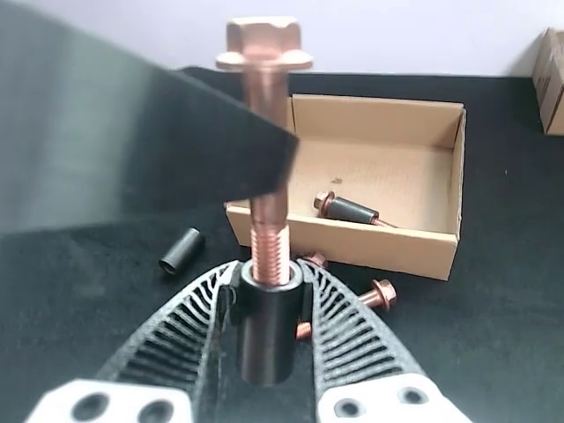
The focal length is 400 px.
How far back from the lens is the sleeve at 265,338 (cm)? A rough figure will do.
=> 12 cm
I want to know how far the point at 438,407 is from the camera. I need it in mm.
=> 75 mm
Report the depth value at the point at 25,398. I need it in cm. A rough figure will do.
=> 26 cm
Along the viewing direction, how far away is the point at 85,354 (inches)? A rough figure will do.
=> 11 in
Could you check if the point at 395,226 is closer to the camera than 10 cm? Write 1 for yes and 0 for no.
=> 0
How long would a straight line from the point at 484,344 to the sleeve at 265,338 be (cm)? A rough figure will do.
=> 18 cm
